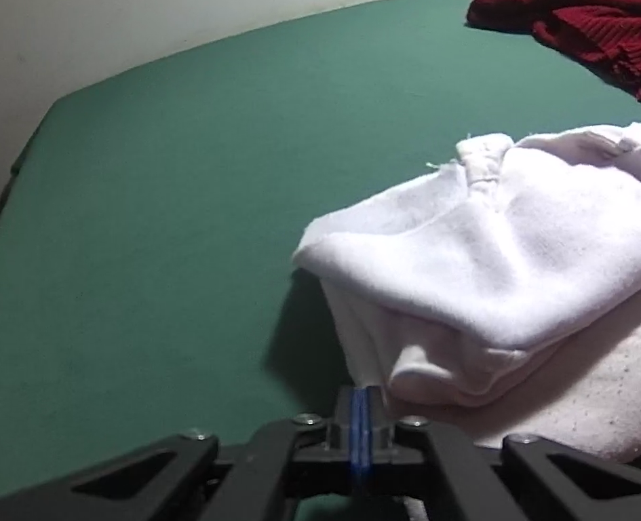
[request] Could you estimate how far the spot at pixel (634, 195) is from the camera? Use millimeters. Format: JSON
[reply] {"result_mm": 203}
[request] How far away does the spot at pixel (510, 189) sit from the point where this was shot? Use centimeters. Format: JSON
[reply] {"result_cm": 22.0}
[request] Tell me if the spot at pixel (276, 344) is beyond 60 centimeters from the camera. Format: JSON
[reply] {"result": false}
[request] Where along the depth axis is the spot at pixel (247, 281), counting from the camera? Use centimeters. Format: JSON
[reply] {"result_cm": 27.3}
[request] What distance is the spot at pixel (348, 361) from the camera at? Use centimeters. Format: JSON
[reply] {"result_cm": 20.7}
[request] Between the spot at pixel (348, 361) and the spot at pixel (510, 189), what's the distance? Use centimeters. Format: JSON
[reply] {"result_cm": 10.7}
